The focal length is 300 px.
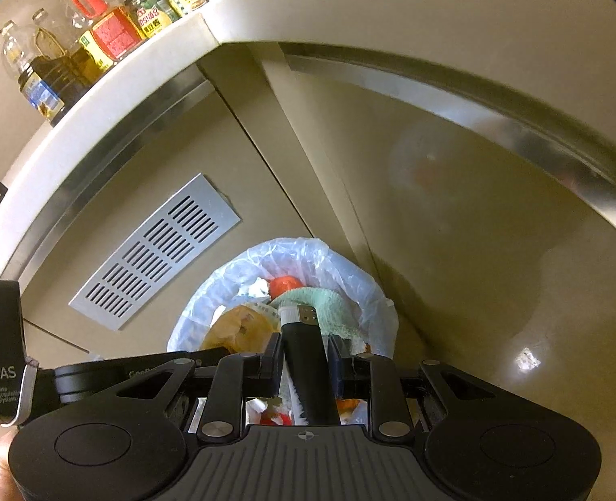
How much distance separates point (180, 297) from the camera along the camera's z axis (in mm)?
365

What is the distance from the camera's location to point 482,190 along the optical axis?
109 mm

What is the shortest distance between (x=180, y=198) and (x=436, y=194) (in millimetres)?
245

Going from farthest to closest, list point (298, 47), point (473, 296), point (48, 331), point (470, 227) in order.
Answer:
point (48, 331) → point (473, 296) → point (298, 47) → point (470, 227)

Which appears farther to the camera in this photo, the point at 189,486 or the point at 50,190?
the point at 50,190

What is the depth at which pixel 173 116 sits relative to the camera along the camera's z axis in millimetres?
234

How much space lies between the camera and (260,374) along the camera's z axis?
0.303 ft

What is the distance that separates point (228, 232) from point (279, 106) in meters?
0.154

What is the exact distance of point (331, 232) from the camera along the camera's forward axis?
0.433 metres

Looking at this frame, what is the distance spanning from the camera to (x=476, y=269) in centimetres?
15.5

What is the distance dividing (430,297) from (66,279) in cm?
38.9

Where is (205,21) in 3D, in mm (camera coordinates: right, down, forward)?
(-79, -182, 177)

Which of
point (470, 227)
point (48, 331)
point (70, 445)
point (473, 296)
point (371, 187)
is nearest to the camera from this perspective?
point (70, 445)

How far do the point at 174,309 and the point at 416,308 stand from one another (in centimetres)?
31.0

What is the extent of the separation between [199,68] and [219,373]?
24.9cm

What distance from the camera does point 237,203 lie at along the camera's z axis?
33.0 centimetres

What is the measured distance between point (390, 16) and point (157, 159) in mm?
254

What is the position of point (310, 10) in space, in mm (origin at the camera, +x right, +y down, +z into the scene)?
(1, -86, 82)

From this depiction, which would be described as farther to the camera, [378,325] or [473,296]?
[378,325]

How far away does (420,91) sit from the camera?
9.9 cm

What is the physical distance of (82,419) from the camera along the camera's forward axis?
0.045 meters

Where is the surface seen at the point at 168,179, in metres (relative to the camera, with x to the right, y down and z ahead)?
(-0.136, -0.071, 0.270)

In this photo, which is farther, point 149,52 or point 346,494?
point 149,52
